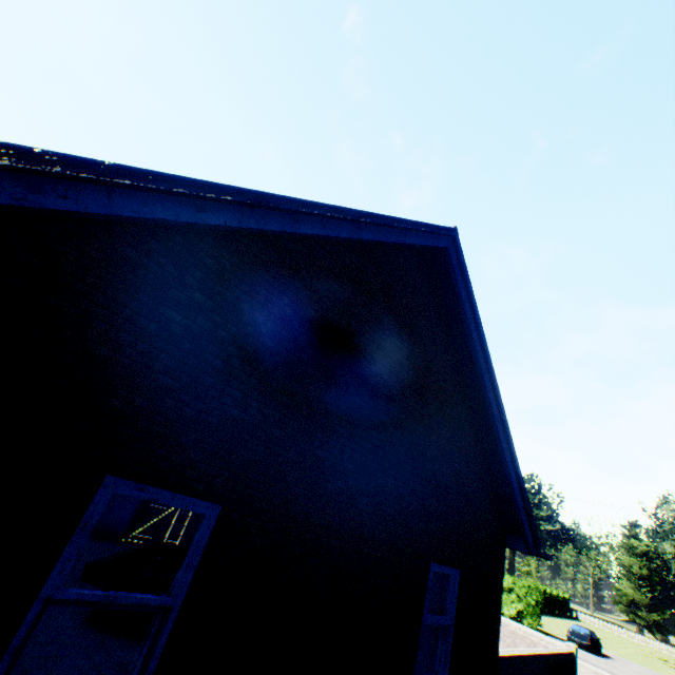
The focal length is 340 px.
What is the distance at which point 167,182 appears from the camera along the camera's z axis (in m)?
2.56

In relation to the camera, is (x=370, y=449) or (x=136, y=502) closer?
(x=370, y=449)

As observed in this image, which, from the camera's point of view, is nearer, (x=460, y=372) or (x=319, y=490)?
(x=319, y=490)

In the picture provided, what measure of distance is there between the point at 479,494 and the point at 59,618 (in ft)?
25.2

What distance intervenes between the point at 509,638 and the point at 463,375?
16112mm

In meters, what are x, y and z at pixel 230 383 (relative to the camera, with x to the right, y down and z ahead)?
(-1.07, 0.46, 3.38)

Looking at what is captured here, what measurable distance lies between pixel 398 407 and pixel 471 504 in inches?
120

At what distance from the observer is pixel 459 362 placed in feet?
22.6

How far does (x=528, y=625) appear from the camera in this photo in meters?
30.9

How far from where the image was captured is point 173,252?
123 inches

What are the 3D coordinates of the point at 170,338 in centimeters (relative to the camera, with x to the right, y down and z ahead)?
(-150, 0, 303)

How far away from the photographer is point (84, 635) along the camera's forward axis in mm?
5312

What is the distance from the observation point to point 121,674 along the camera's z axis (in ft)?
15.5

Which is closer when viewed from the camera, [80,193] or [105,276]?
[80,193]

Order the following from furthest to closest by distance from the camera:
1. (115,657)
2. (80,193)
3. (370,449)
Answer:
(115,657) → (370,449) → (80,193)

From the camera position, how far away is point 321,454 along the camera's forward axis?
13.4ft

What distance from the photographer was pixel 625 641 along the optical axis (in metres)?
49.2

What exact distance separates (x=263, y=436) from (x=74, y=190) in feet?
8.52

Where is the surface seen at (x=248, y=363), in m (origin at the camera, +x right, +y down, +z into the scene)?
(-0.94, 0.27, 3.54)

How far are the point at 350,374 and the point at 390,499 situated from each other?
1.95 metres

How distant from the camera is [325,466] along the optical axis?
13.5ft

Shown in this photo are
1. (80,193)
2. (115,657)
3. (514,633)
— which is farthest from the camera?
(514,633)

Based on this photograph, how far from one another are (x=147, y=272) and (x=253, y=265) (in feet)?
3.60
